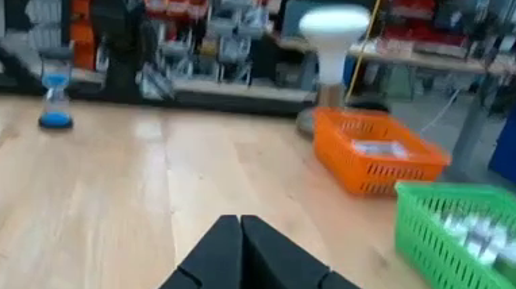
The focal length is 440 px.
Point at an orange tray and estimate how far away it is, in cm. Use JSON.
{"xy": [369, 174], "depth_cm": 48.1}
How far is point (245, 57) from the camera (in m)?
2.323
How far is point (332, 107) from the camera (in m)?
0.650
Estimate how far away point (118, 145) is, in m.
0.547
